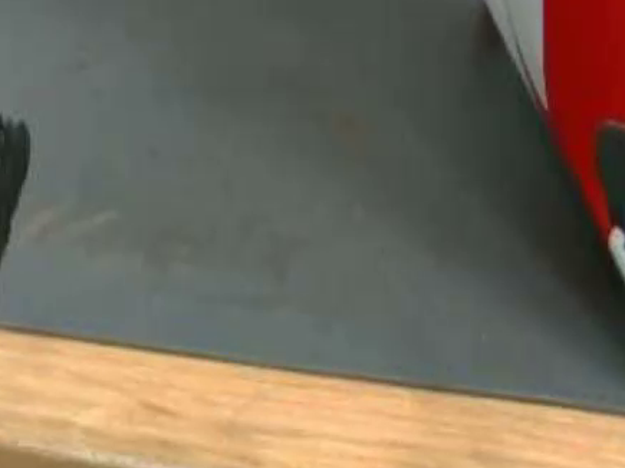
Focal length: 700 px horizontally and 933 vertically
- What's the camera depth reading for the surface at (589,246) in m? Use a full sentence.
- The camera is separated from the surface at (589,246) by 0.264 metres.
- I'm trying to figure out if the surface at (471,457) or the surface at (467,306) is closer to the camera. Which? Use a full sentence.
- From the camera's viewpoint, the closer of the surface at (471,457) and the surface at (467,306) is the surface at (471,457).
- How far into the scene is the surface at (234,221), counting from the camera in m? Use a full sentence.
- The surface at (234,221) has a depth from the camera of 0.262 metres.
- Are the camera and the surface at (86,409) less than 0.4 metres apart? True or false?
- true
- please estimate depth for the surface at (359,404)
Report lengths in m. Use a full sentence.
- Measured from the camera, the surface at (359,404) is 0.210 metres away.
- How far away does the surface at (357,408) sit from the point where this was shot in m? Use a full sentence.
- The camera is separated from the surface at (357,408) by 0.209 metres.
- Say how far the surface at (467,306) is from the surface at (86,409). Report lengths in m. Use a full sentence.
- The distance of the surface at (467,306) from the surface at (86,409) is about 0.123 metres.
